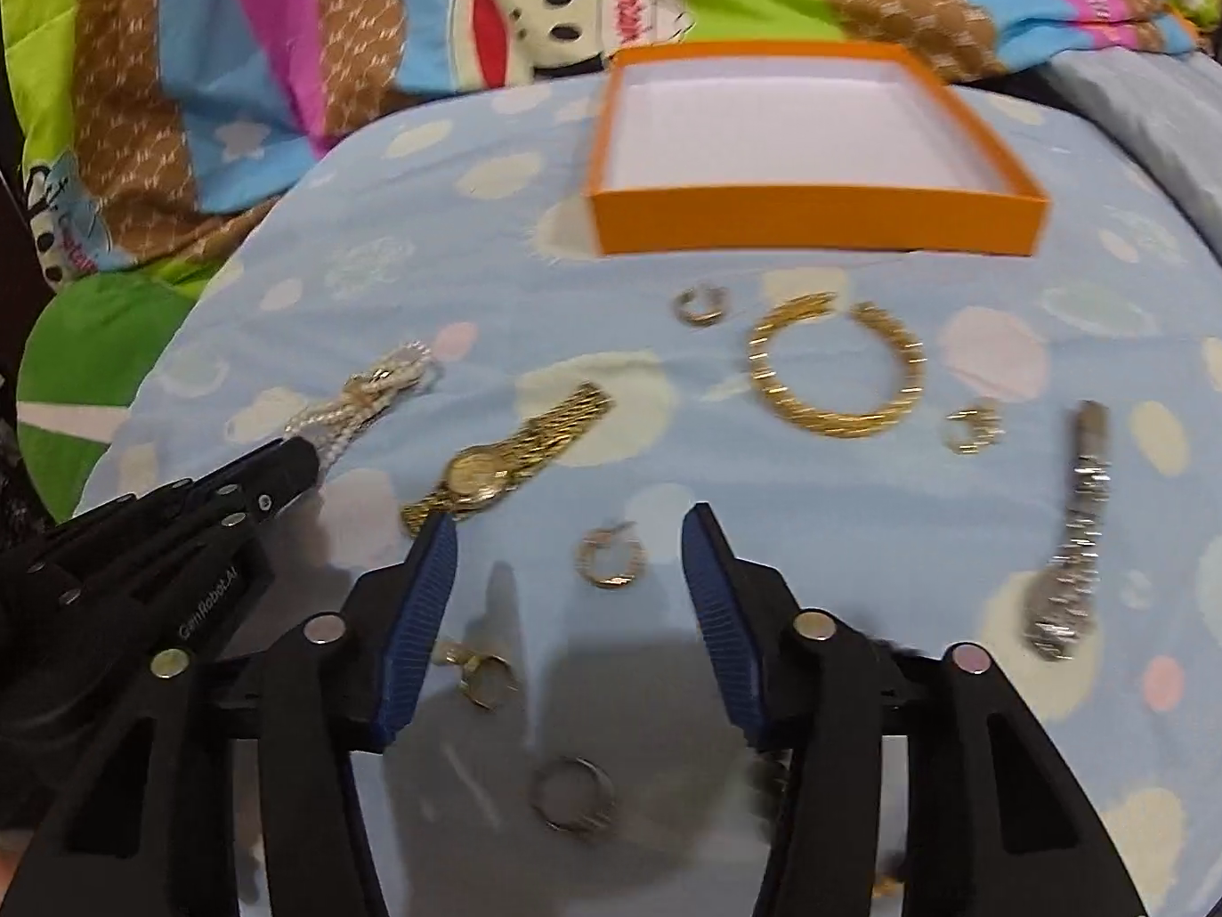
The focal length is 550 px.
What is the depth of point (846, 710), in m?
0.057
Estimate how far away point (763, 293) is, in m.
0.199
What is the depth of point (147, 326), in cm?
40.5
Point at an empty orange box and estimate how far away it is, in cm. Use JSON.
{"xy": [818, 220], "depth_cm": 19.6}
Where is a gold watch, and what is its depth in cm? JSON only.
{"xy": [506, 460], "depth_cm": 17.6}
